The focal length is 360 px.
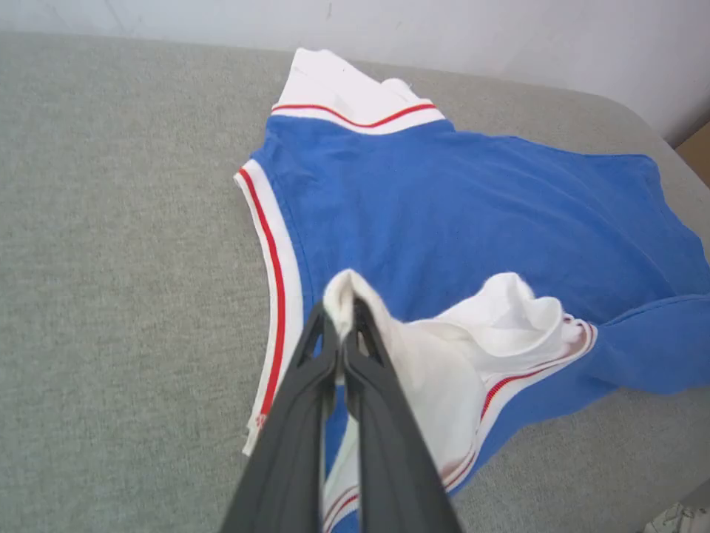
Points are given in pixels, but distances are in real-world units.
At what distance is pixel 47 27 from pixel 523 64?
725 millimetres

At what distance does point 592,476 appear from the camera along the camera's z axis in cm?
23.8

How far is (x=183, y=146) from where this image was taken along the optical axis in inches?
10.22

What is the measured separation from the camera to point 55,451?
15.9 centimetres

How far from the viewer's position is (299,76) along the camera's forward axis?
0.311 meters

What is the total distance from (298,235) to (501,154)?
8.84 inches

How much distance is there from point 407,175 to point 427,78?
17.3 cm

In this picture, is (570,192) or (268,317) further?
(570,192)

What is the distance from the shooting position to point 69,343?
178 millimetres

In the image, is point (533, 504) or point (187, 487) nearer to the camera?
point (187, 487)

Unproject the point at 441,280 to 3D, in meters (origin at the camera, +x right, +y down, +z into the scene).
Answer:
(0.059, 0.009, 0.254)

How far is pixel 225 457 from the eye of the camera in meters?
0.177

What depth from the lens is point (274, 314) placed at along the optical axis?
212 mm

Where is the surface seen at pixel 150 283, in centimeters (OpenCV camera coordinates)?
(-11.3, 1.0, 20.2)

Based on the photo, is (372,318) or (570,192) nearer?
(372,318)

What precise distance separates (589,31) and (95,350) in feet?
2.788

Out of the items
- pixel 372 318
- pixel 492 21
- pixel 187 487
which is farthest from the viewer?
pixel 492 21

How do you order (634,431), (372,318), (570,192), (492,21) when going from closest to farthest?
(372,318)
(634,431)
(570,192)
(492,21)

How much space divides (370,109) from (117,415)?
0.281 m

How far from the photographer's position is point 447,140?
329mm

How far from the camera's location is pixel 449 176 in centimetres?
30.9

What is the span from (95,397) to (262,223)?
0.127m

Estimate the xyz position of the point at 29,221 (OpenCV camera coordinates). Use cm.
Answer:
(-18.5, -2.5, 20.2)
